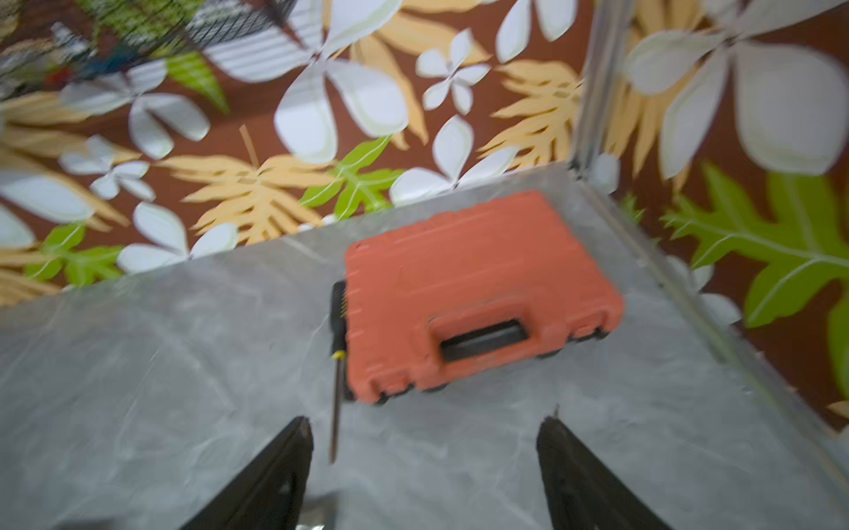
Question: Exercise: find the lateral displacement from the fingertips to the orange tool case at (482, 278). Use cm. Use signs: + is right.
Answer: +6.0

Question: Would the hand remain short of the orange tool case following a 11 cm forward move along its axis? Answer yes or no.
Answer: Yes

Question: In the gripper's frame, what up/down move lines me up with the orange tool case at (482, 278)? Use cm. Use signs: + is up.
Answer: -6.5

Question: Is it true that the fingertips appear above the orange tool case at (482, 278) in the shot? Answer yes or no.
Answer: No

